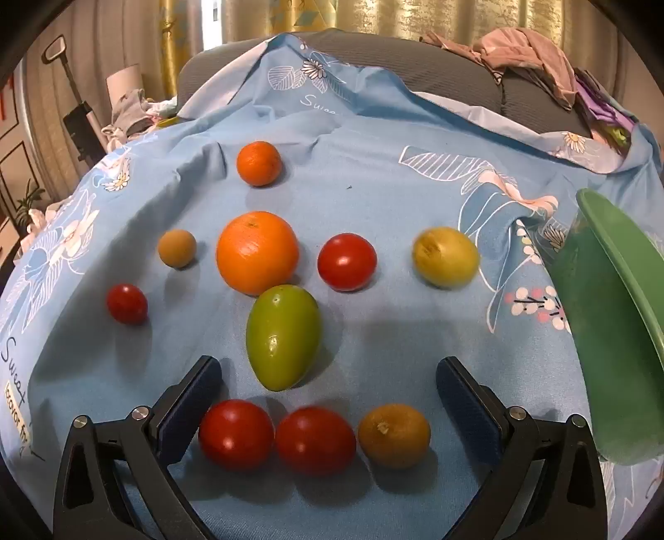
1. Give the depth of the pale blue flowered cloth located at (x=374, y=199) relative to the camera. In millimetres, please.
Seen from the camera, the pale blue flowered cloth located at (x=374, y=199) lies at a depth of 207 mm.
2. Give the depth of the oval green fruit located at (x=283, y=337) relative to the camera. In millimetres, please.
Seen from the camera, the oval green fruit located at (x=283, y=337) lies at a depth of 95 mm.
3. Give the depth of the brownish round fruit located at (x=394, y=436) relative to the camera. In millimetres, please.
Seen from the camera, the brownish round fruit located at (x=394, y=436) lies at a depth of 74 mm.
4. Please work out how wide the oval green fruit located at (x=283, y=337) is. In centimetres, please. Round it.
The oval green fruit located at (x=283, y=337) is approximately 3 cm in width.
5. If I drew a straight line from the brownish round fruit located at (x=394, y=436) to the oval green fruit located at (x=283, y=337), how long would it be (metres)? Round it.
A straight line from the brownish round fruit located at (x=394, y=436) to the oval green fruit located at (x=283, y=337) would be 0.05 m long.
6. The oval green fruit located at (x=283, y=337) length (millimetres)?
The estimated length of the oval green fruit located at (x=283, y=337) is 45 mm.
